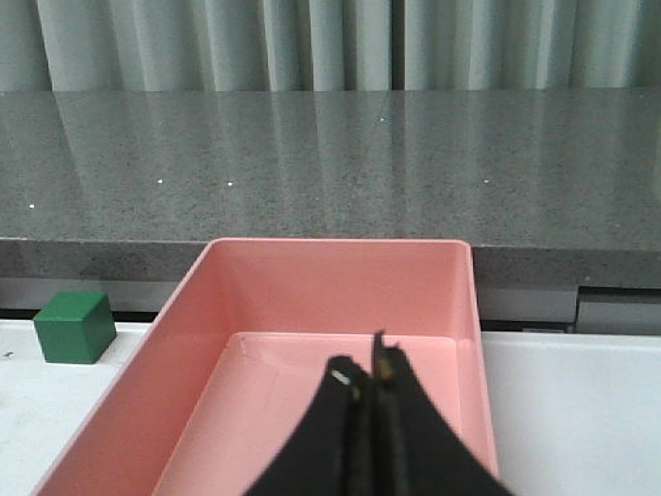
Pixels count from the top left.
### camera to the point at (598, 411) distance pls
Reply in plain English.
Depth: 518 millimeters.

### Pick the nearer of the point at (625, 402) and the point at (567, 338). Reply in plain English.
The point at (625, 402), it seems.

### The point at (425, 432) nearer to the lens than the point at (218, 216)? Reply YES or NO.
YES

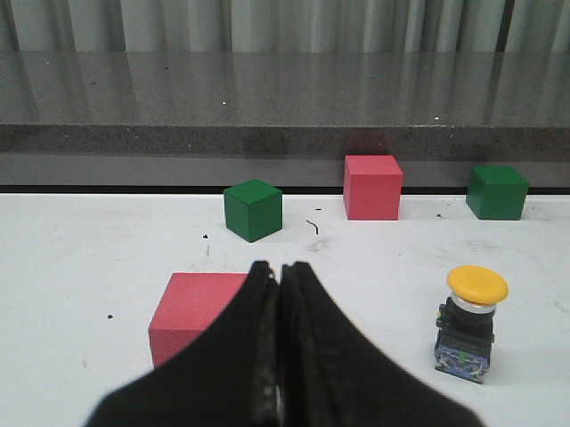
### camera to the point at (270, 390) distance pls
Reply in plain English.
Depth: 67 millimeters.

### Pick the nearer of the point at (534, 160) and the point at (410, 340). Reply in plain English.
The point at (410, 340), it seems.

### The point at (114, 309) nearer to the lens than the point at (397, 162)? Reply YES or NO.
YES

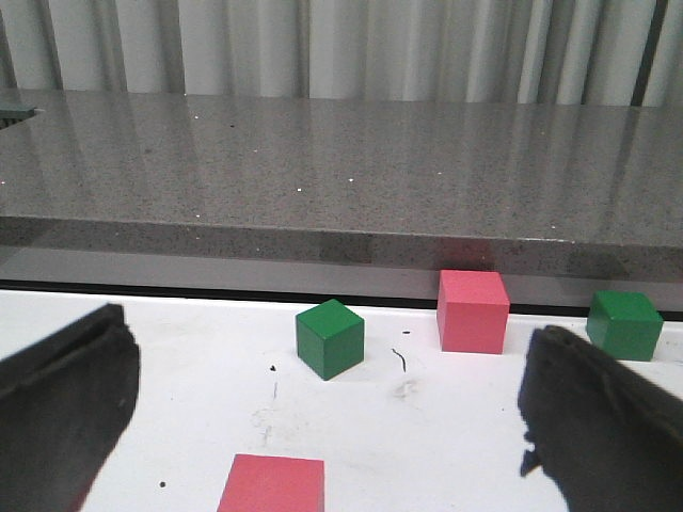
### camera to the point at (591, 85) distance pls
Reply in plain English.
Depth: 1116 millimeters.

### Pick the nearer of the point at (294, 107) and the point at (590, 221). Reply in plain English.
The point at (590, 221), it seems.

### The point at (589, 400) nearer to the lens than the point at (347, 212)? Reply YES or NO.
YES

